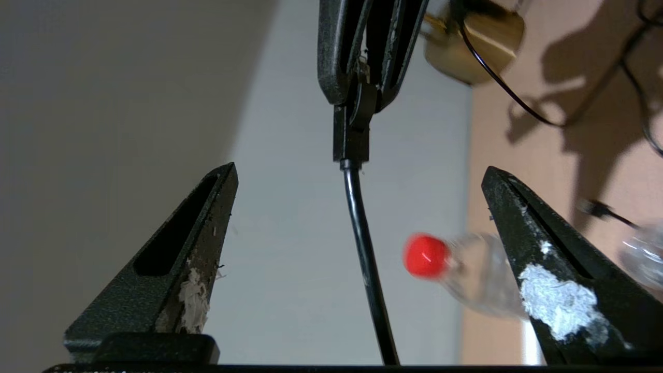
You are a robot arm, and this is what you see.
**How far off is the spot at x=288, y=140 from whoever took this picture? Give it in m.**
Around 0.465 meters.

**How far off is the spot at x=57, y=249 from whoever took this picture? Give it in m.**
Around 0.344 meters.

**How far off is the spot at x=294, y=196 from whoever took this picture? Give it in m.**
Around 0.448 meters.

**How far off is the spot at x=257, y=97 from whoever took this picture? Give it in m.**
Around 0.464 meters.

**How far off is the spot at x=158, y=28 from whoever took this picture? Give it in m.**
Around 0.436 meters.

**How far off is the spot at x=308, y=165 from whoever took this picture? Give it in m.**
Around 0.467 meters.

